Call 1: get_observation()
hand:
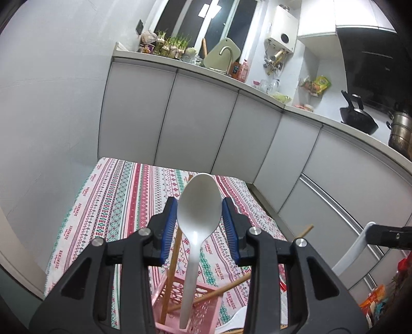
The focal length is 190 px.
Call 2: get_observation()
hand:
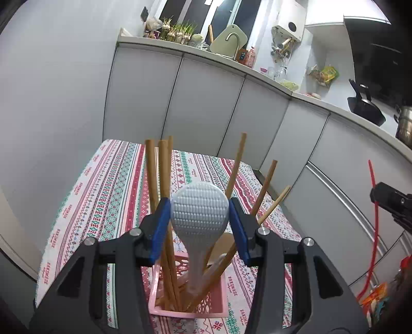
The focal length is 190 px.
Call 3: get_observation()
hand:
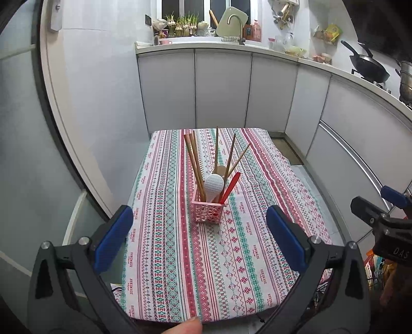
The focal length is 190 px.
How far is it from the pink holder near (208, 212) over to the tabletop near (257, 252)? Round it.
18 cm.
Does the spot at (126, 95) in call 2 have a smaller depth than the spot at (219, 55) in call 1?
Yes.
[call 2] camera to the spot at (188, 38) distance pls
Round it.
121 cm.
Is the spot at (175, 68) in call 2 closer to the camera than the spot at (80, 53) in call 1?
No.
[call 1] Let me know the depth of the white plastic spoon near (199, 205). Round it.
12 cm.
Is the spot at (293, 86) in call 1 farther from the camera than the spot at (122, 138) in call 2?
Yes.
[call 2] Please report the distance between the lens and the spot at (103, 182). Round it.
44 cm.
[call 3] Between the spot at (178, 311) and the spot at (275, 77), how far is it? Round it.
139 cm.
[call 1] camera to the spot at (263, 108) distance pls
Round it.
109 cm.
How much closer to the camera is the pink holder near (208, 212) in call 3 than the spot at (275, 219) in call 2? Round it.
8 cm.
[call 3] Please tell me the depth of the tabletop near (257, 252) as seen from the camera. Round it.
41 cm.
